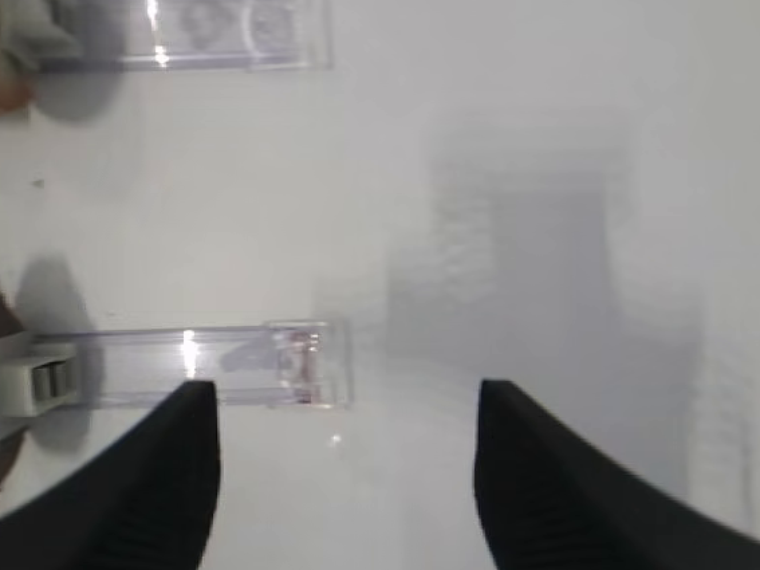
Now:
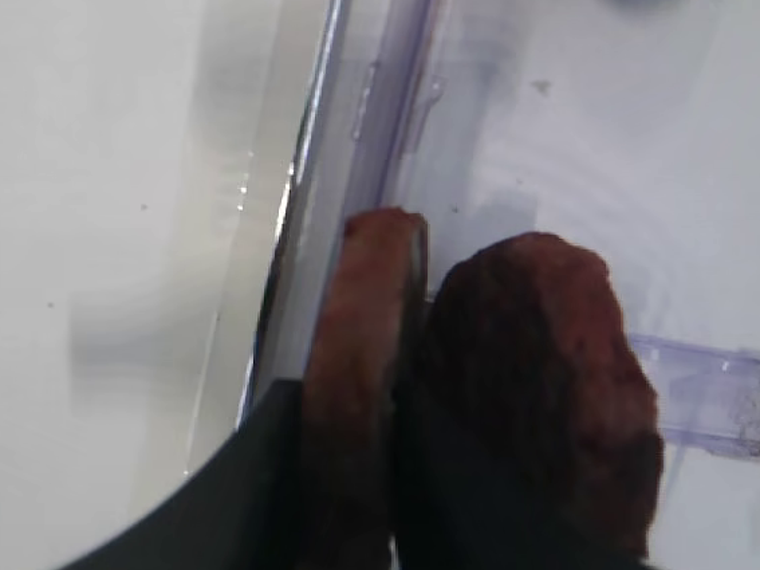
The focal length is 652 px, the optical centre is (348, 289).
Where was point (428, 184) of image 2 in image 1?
out of view
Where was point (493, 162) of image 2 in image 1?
[23, 236]
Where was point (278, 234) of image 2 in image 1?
out of view
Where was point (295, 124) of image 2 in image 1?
out of view
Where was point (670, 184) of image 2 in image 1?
[153, 221]
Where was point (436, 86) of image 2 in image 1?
out of view
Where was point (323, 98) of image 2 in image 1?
out of view
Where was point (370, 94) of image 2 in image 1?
out of view
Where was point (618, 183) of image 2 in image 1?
[114, 229]
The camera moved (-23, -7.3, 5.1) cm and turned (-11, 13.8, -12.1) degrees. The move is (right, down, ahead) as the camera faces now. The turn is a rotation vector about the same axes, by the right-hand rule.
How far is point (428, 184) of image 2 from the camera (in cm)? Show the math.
In image 1: out of view, so can't triangulate
Depth by eye ~ 18.0 cm
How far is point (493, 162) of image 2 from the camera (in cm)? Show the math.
In image 1: (23, 236)
Lens distortion: small
With the camera's turn undone = (23, 236) rotated by (11, -13.8, 12.1) degrees = (-189, -18)
Shift in x = -189 - 493 = -682 px
Pixels from centre = -189 - 348 = -537 px
Depth = (focal length * move right - pixels from centre * move ahead) / shift = (652 * (-23) - (-537) * 5.1) / (-682) = (-14996 - (-2738.7)) / (-682) = -12257.3 / (-682) = 18.0 cm
